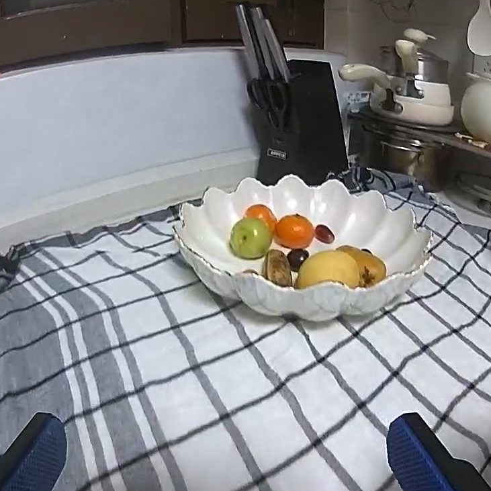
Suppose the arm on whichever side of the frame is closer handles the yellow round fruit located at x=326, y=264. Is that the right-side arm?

yes

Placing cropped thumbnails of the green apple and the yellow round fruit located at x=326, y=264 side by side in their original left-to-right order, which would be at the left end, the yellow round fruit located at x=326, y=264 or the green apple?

the green apple

